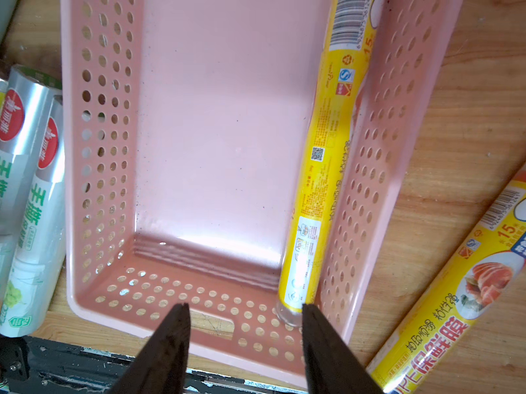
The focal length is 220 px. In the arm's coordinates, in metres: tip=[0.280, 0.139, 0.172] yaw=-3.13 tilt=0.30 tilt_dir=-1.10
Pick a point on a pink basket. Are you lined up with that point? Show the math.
Pink basket: at (189, 79)
Spot straight below the gripper: (272, 213)
Gap right in the picture ≈ -0.089 m
Gap up in the picture ≈ 0.132 m
Picture right, in the arm's axes = (cos(yaw), sin(yaw)) = (cos(-3.13), sin(-3.13)) = (-1.000, -0.012)
Picture up, in the arm's axes = (-sin(yaw), cos(yaw)) = (0.012, -1.000)
Move = gap right · picture right + gap up · picture up = -0.089 · (-1.000, -0.012) + 0.132 · (0.012, -1.000) = (0.091, -0.131) m
Goal = tip + move = (0.280, 0.139) + (0.091, -0.131) = (0.371, 0.008) m
Length of the move = √(0.091² + (-0.131)²) = 0.160 m
Lined up (within 0.02 m)? 0.160 ≥ 0.02, so no
